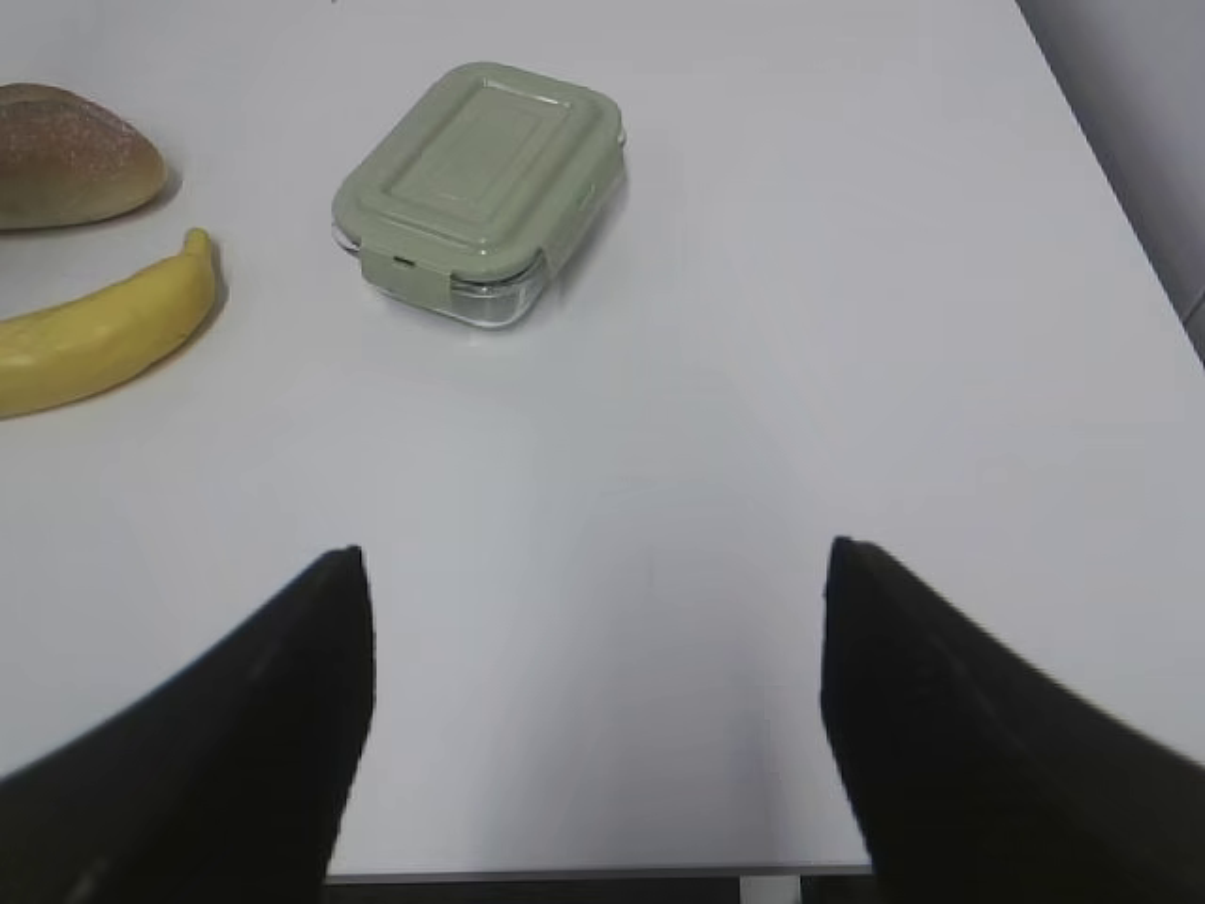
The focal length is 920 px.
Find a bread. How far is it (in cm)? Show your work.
Pixel: (68, 157)
Endpoints: (84, 98), (84, 225)
Span in the image = 225 - 98 = 127 px
True span: about 6.2 cm
Depth = focal length * true span / span in the image = 920 * 6.2 / 127 = 44.9 cm
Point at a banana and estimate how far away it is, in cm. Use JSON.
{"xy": [93, 330], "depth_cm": 39.8}
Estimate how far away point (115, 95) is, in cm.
55.1
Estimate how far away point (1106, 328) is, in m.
0.44
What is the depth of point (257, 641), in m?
0.09
